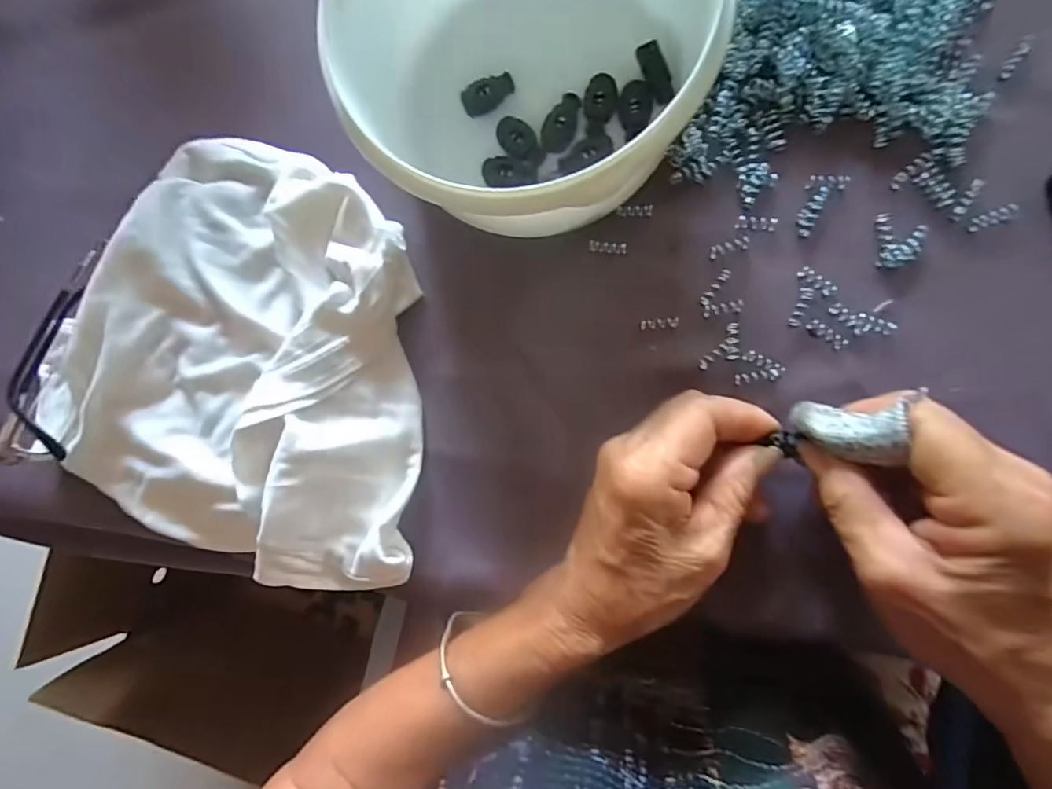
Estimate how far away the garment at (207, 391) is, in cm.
27.4
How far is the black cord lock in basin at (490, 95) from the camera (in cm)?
27.0
